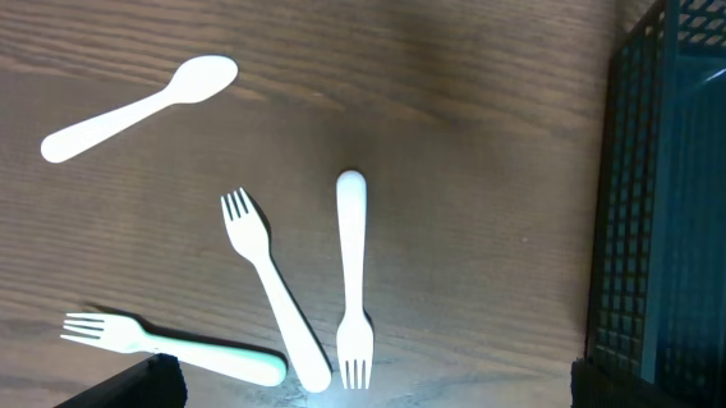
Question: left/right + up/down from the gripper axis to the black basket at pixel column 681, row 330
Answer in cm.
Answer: Shift 23.1 cm right and 12.8 cm down.

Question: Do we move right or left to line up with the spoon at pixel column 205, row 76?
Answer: Easy: left.

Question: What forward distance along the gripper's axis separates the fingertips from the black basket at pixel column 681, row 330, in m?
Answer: Estimated 0.171 m.

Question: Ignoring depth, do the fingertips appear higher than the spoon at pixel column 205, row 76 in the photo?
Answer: No.

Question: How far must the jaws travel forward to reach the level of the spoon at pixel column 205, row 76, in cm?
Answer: 26.8 cm ahead.

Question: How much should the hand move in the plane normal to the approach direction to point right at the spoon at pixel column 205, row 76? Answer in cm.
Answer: Move 12.8 cm left and 3.9 cm up.

